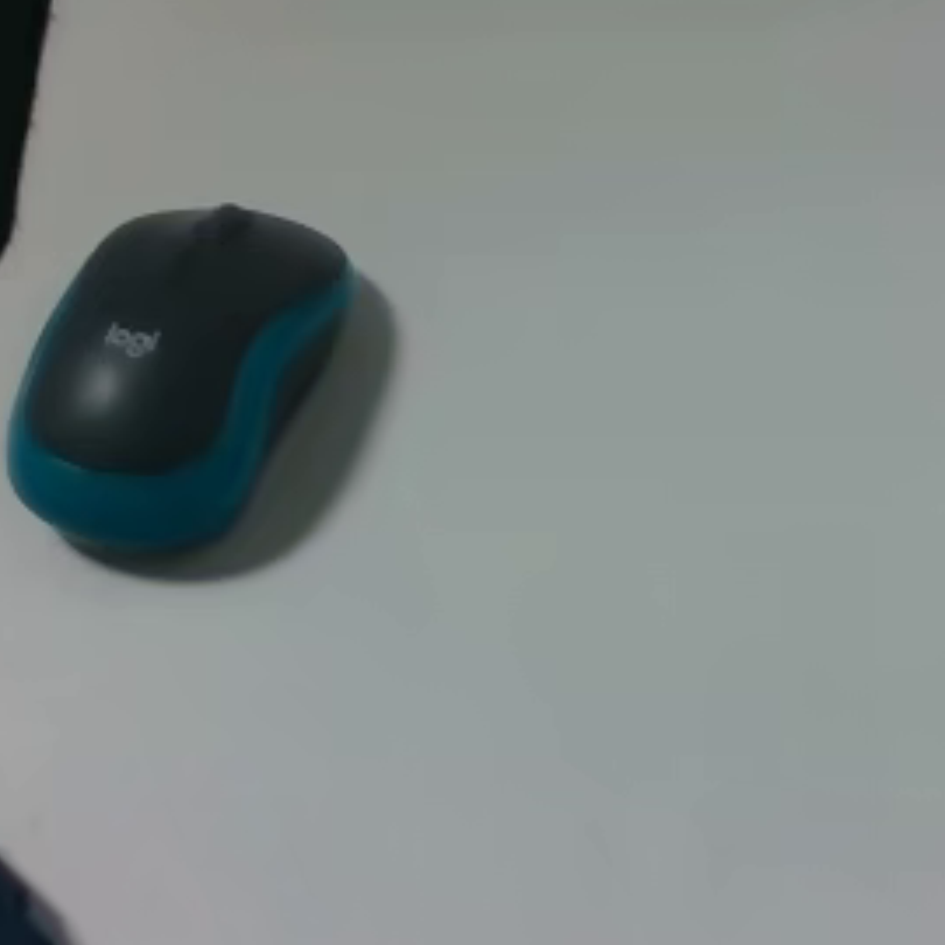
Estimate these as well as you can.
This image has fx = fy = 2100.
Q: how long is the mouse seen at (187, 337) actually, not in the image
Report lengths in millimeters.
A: 82 mm.
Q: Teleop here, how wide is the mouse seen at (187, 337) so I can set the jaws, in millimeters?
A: 53 mm.
